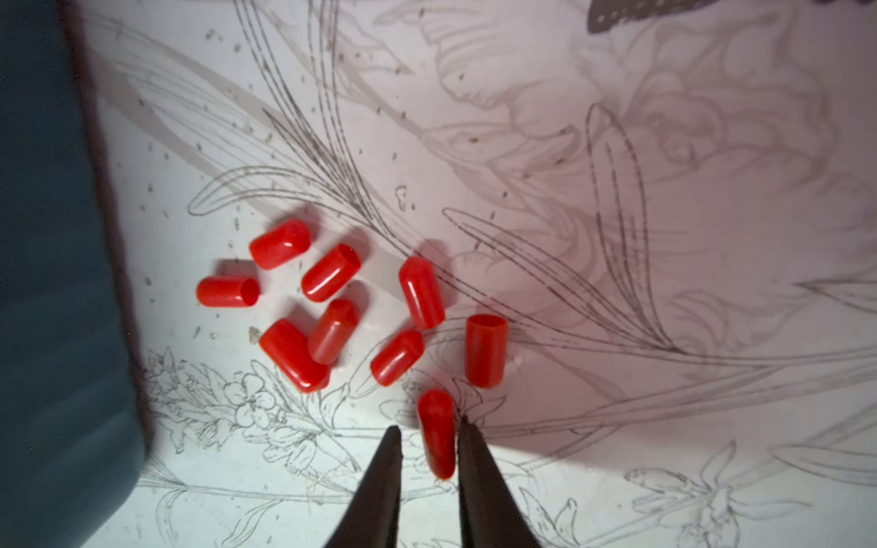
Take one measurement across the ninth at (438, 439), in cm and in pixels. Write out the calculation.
True size ≈ 2.8 cm
Edge pixels: (433, 388), (443, 480)
Size in pixels = √((443 - 433)² + (480 - 388)²) = 93 px
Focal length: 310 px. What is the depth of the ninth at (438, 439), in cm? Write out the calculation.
Distance from the camera = focal length · true size / size in pixels = 310 · 2.8 / 93 = 9.3 cm
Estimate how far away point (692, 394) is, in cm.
8.5
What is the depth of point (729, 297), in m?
0.077
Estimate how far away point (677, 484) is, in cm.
9.2
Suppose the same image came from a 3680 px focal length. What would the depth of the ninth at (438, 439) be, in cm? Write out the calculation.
Distance from the camera = focal length · true size / size in pixels = 3680 · 2.8 / 93 = 110.8 cm
